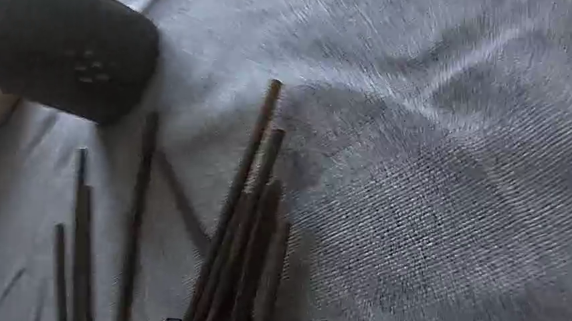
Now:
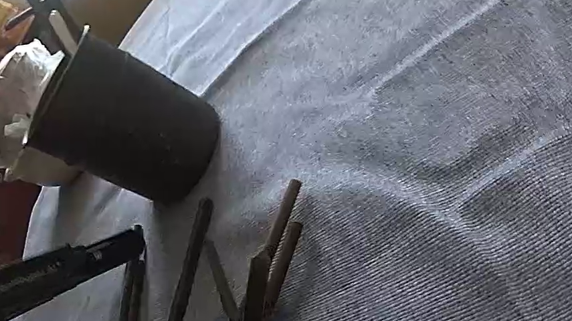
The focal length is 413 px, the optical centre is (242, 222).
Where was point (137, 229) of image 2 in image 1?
[80, 154]
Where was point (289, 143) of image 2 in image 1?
[239, 46]
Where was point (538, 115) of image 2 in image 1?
[503, 12]
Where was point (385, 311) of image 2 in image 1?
[359, 203]
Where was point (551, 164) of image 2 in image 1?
[519, 56]
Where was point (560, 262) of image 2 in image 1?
[536, 147]
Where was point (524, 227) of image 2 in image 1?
[497, 114]
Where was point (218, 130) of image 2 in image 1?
[159, 41]
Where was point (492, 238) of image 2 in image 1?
[466, 125]
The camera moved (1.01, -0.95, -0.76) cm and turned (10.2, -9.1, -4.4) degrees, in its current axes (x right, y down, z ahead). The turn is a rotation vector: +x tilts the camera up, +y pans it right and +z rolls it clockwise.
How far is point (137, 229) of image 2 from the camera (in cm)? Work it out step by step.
Match in image 1: (80, 154)
Lens distortion: too large to triangulate
Depth: about 27.5 cm
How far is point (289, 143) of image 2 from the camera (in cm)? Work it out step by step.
Match in image 1: (239, 46)
Lens distortion: too large to triangulate
Depth: about 19.6 cm
